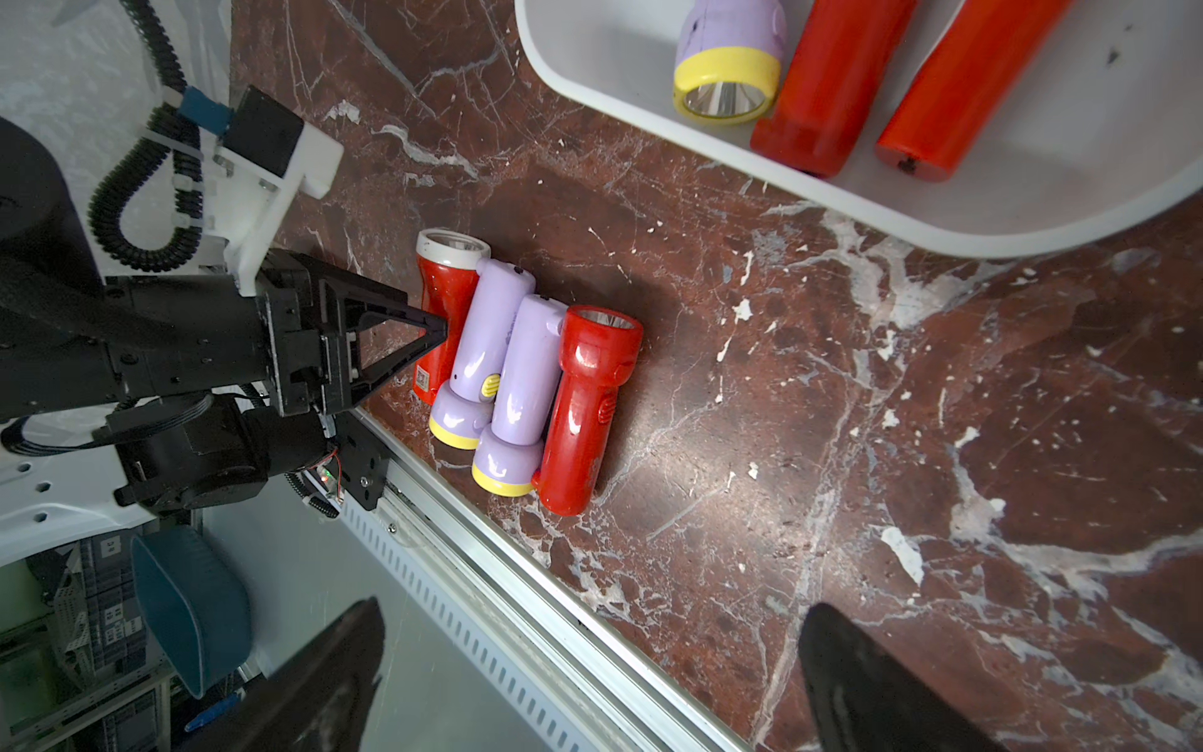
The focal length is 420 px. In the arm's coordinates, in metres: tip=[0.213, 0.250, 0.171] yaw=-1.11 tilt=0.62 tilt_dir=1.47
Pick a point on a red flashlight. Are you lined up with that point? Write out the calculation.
Red flashlight: at (603, 335)
Going straight down, the gripper lands at: (743, 436)
Gap right in the picture ~ -0.064 m
Gap up in the picture ~ 0.052 m
Picture right, in the arm's axes = (cos(yaw), sin(yaw)) = (cos(-1.11), sin(-1.11)) = (0.445, -0.896)
Picture up, in the arm's axes = (-sin(yaw), cos(yaw)) = (0.896, 0.445)
Move = gap right * picture right + gap up * picture up = -0.064 * (0.445, -0.896) + 0.052 * (0.896, 0.445) = (0.018, 0.080) m
Goal = tip + move = (0.213, 0.250) + (0.018, 0.080) = (0.231, 0.330) m
Distance to move = sqrt(0.018**2 + 0.080**2) = 0.082 m
Lined up (within 0.02 m)? 0.082 >= 0.02, so no
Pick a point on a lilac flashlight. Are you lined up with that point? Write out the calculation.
Lilac flashlight: at (507, 458)
Going straight down, the gripper lands at: (743, 436)
Gap right in the picture ~ -0.135 m
Gap up in the picture ~ -0.024 m
Picture right, in the arm's axes = (cos(yaw), sin(yaw)) = (cos(-1.11), sin(-1.11)) = (0.445, -0.896)
Picture up, in the arm's axes = (-sin(yaw), cos(yaw)) = (0.896, 0.445)
Move = gap right * picture right + gap up * picture up = -0.135 * (0.445, -0.896) + (-0.024) * (0.896, 0.445) = (-0.082, 0.110) m
Goal = tip + move = (0.213, 0.250) + (-0.082, 0.110) = (0.131, 0.360) m
Distance to move = sqrt((-0.082)**2 + 0.110**2) = 0.137 m
Lined up (within 0.02 m)? 0.137 >= 0.02, so no
